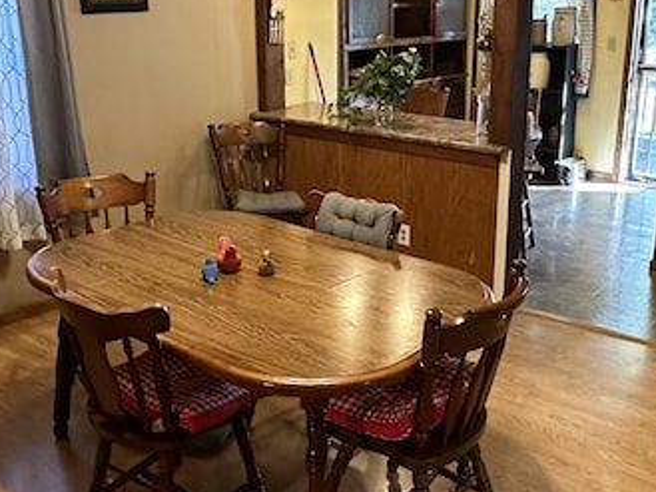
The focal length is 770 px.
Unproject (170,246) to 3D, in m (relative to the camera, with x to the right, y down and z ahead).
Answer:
(-0.60, 0.00, 3.05)

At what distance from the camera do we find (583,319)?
4.15 metres

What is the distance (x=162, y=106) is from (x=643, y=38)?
4465 millimetres

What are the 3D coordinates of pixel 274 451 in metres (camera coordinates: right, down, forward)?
(-0.20, 0.79, 3.04)

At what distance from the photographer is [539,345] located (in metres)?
3.85

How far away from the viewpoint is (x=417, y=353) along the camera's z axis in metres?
2.13

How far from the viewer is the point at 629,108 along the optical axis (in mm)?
6887

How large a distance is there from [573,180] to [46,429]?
5.30 m

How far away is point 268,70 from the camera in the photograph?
197 inches

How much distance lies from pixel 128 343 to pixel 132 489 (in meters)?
0.85

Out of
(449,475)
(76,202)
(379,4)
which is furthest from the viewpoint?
(379,4)

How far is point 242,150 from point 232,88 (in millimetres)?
504

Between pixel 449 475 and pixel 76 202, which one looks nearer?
pixel 449 475

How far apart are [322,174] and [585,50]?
3.56 metres

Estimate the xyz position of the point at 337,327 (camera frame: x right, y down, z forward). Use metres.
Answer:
(0.03, 0.24, 2.31)

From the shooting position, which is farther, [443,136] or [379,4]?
[379,4]

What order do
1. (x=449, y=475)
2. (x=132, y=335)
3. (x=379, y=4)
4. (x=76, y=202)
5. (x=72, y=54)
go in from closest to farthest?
(x=132, y=335) → (x=449, y=475) → (x=76, y=202) → (x=72, y=54) → (x=379, y=4)

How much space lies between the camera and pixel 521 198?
164 inches

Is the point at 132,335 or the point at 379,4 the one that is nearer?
the point at 132,335

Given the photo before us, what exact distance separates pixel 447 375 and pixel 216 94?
296 cm

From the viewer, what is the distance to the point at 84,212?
3.37m

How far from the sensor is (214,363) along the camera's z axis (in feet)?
6.98

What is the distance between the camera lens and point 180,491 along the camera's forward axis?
2.51 meters
